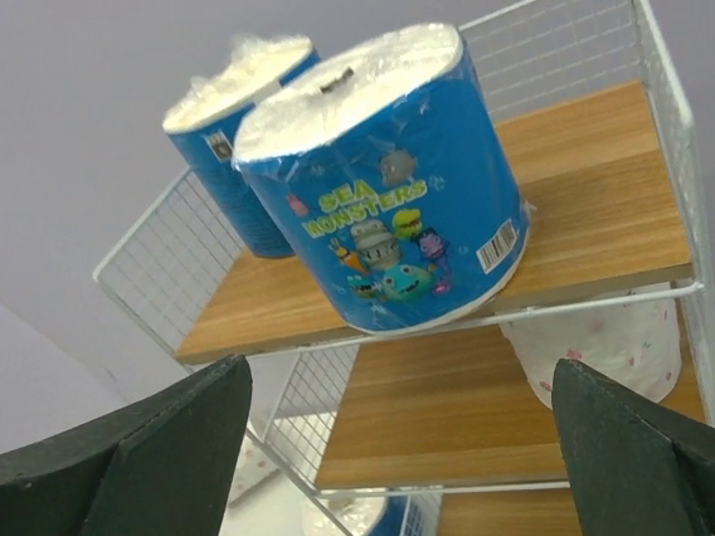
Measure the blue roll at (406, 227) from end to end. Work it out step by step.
True span: about 13.7 cm
Endpoints: (328, 59), (450, 320)
Apparent span = sqrt((450 - 328)^2 + (320 - 59)^2) = 288 px
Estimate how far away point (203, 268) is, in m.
0.379
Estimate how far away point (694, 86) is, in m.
0.454
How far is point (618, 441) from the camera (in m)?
0.103
